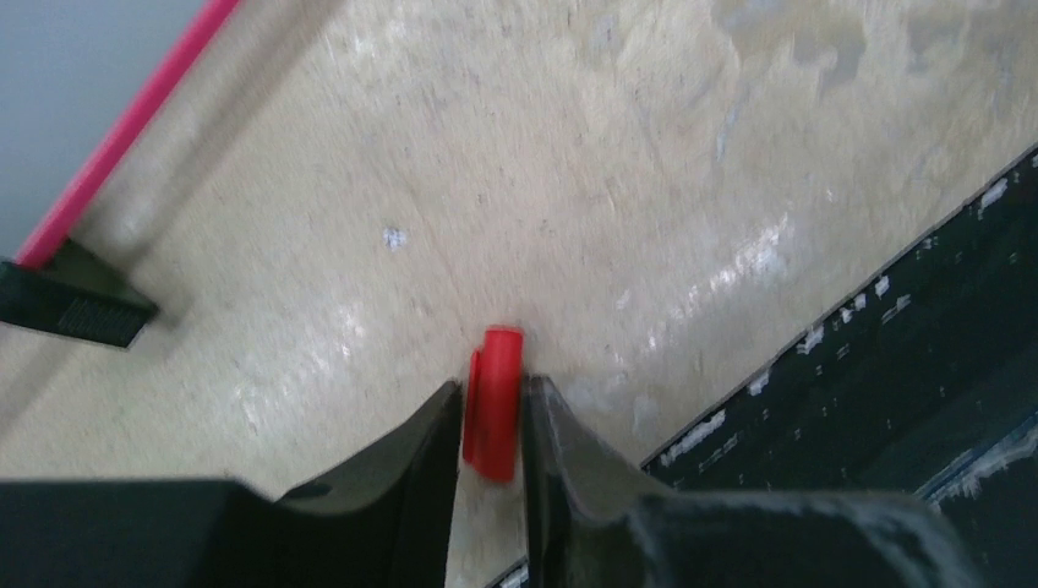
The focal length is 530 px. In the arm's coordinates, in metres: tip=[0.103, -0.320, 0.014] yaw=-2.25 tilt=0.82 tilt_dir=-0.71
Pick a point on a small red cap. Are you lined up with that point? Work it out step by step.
Small red cap: at (495, 368)
Going straight down, the gripper lands at: (498, 384)
Offset right in the picture ≈ -0.001 m
Offset up in the picture ≈ 0.006 m
Picture right, in the arm's axes = (cos(yaw), sin(yaw)) = (cos(-2.25), sin(-2.25)) = (-0.628, -0.778)
Picture up, in the arm's axes = (-sin(yaw), cos(yaw)) = (0.778, -0.628)
Move = offset right · picture right + offset up · picture up = -0.001 · (-0.628, -0.778) + 0.006 · (0.778, -0.628) = (0.005, -0.003) m
New position = tip + move = (0.103, -0.320) + (0.005, -0.003) = (0.108, -0.323) m
Length of the move = √(0.005² + (-0.003)²) = 0.006 m
Lined up (within 0.02 m)? 0.006 < 0.02, so yes
